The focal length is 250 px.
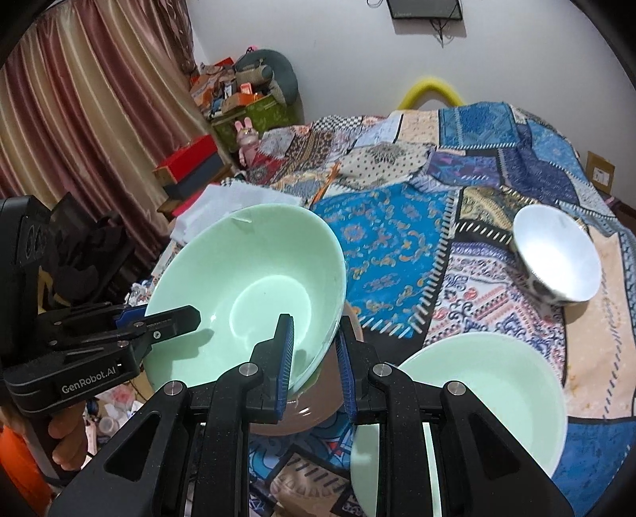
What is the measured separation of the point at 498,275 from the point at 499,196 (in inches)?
6.40

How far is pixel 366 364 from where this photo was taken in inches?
3.06

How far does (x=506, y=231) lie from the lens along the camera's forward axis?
9.35 inches

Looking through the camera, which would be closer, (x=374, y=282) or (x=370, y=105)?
(x=374, y=282)

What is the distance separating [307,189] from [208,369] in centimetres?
61.3

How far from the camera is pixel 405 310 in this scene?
0.230 metres

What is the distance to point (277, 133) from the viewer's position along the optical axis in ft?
2.816

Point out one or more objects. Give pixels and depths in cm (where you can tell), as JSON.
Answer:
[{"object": "patchwork bedspread", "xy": [397, 238], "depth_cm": 30.1}, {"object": "pinkish-brown plate", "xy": [314, 397]}, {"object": "mint-green plate", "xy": [485, 397]}]

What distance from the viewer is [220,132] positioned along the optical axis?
137.2 cm

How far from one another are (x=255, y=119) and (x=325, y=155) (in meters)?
0.700

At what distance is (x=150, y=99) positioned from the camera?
1.041 meters

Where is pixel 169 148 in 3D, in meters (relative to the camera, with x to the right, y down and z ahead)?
(-0.911, -0.749, 1.265)

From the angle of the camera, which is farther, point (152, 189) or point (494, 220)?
point (152, 189)

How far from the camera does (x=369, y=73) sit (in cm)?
109.4

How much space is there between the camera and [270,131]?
0.850 m

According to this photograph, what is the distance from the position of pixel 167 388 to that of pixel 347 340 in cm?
6.8

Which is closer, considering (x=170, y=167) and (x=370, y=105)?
(x=170, y=167)

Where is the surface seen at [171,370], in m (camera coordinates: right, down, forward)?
(-0.090, 0.068, 0.129)
